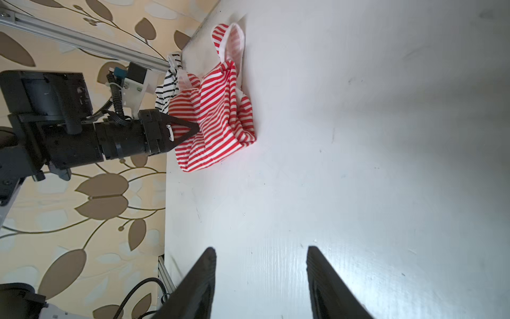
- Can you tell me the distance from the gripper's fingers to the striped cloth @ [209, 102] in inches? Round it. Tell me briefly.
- From the end effector fingertips to the striped cloth @ [209, 102] it is 12 inches.
